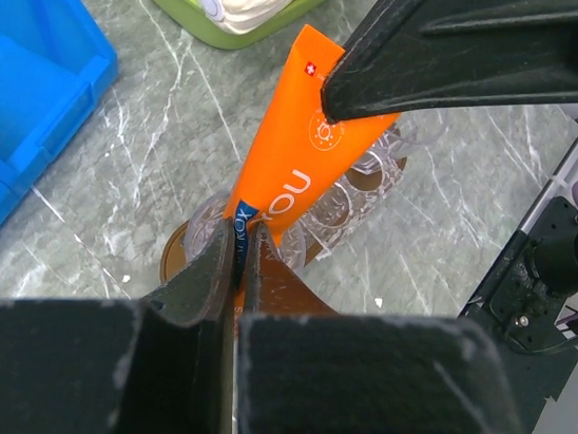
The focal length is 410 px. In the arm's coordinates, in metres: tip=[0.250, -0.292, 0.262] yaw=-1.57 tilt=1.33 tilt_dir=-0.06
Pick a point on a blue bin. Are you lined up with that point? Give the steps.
Blue bin: pixel (23, 64)
Going straight down, the gripper lands at: (188, 317)
Error right in the image ≈ -0.187 m
Error up in the image ≈ 0.231 m
Image right, in the arm's axes = (cos(yaw), sin(yaw)) = (cos(-1.57), sin(-1.57)) = (0.001, -1.000)
Image up, in the arm's axes = (-sin(yaw), cos(yaw)) = (1.000, 0.001)
Move = error right × image right + error up × image up = -0.187 × (0.001, -1.000) + 0.231 × (1.000, 0.001) = (0.231, 0.187) m
Target = tip + move = (0.250, -0.292) + (0.231, 0.187) = (0.481, -0.105) m
Distance to move = √(0.231² + 0.187²) = 0.297 m
Lined up (within 0.02 m)? 0.297 ≥ 0.02, so no
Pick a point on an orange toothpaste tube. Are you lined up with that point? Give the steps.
Orange toothpaste tube: pixel (300, 154)
Going straight down, the gripper lands at: (188, 317)
Error right in the image ≈ 0.011 m
Error up in the image ≈ 0.020 m
Image right, in the arm's axes = (cos(yaw), sin(yaw)) = (cos(-1.57), sin(-1.57)) = (0.001, -1.000)
Image up, in the arm's axes = (-sin(yaw), cos(yaw)) = (1.000, 0.001)
Move = error right × image right + error up × image up = 0.011 × (0.001, -1.000) + 0.020 × (1.000, 0.001) = (0.020, -0.011) m
Target = tip + move = (0.250, -0.292) + (0.020, -0.011) = (0.270, -0.303) m
Distance to move = √(0.020² + (-0.011)²) = 0.023 m
Lined up (within 0.02 m)? 0.023 ≥ 0.02, so no
